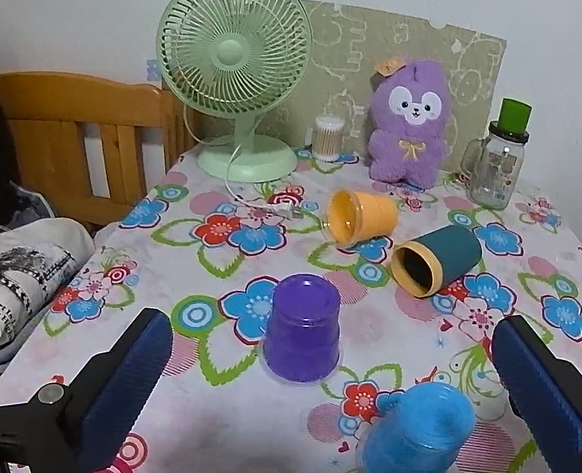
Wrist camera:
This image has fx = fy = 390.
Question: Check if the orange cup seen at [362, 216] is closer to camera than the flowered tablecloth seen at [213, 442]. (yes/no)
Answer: No

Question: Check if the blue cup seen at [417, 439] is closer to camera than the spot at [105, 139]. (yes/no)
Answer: Yes

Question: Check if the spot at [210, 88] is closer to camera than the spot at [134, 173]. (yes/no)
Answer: Yes

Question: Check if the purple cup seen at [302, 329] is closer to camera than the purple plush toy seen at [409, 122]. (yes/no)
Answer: Yes

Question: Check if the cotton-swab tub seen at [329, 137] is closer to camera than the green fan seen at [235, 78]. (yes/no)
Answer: No

